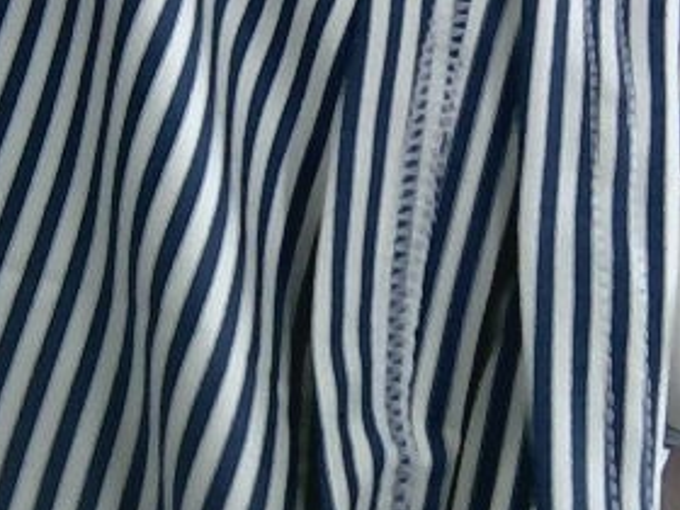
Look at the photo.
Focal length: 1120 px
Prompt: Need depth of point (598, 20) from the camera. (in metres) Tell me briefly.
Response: About 0.196 meters from the camera.

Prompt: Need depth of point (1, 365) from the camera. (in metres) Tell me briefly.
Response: About 0.171 meters from the camera.

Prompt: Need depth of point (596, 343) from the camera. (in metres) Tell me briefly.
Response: About 0.180 meters from the camera.

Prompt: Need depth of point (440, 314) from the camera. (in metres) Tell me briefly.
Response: About 0.185 meters from the camera.

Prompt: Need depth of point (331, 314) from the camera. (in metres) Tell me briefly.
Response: About 0.181 meters from the camera.

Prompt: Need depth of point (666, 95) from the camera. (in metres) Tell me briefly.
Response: About 0.196 meters from the camera.

